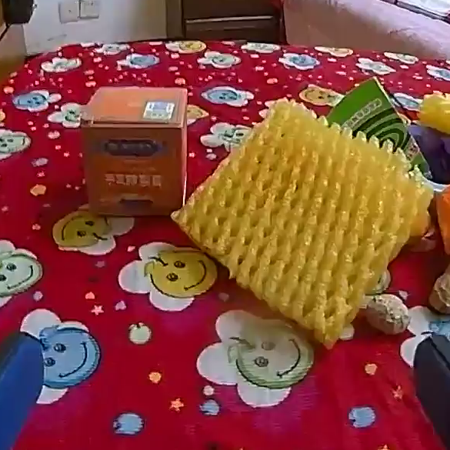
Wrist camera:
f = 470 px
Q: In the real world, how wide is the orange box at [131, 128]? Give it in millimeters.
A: Just about 44 millimeters.
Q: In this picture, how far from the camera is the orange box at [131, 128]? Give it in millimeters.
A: Roughly 191 millimeters.
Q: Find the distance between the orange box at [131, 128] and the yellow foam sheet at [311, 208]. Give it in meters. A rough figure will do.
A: Somewhere around 0.08 meters.
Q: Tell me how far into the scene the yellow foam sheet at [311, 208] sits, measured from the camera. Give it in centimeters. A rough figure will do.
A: Maybe 18 centimeters.
